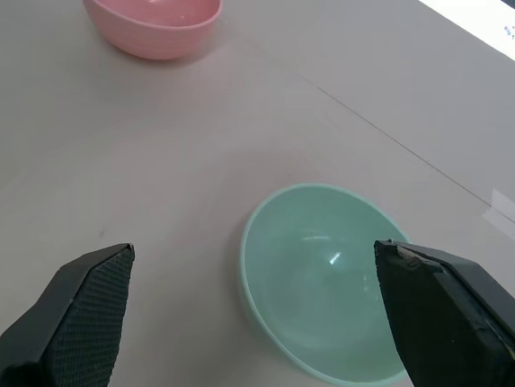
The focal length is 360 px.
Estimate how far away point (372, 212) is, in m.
0.263
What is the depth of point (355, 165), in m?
0.354
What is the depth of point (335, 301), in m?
0.254
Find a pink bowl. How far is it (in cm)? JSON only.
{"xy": [150, 29], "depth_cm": 28.8}
